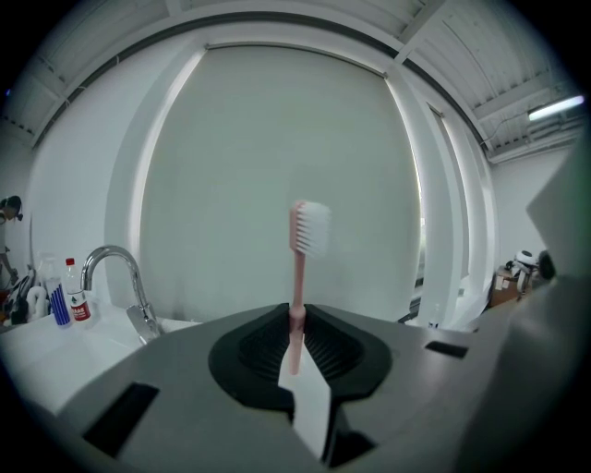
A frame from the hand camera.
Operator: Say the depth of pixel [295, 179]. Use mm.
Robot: About 539 mm.
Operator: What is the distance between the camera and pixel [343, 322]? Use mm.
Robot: About 64 mm.
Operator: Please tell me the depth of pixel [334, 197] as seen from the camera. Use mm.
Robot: About 580 mm.
